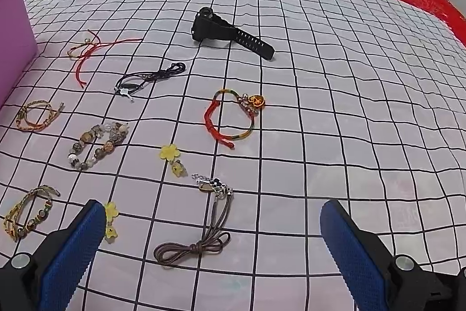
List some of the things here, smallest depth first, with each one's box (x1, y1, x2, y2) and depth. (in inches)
- beaded bracelet: [3, 185, 61, 241], 8.6 in
- yellow flower earring: [104, 201, 119, 243], 9.4 in
- yellow flower earring: [159, 143, 187, 177], 11.0 in
- beaded bracelet: [68, 122, 129, 172], 11.9 in
- beaded bracelet: [15, 100, 64, 131], 12.0 in
- beaded bracelet: [204, 89, 265, 149], 12.7 in
- black cord necklace: [114, 62, 186, 101], 13.5 in
- black wristwatch: [192, 7, 275, 60], 15.0 in

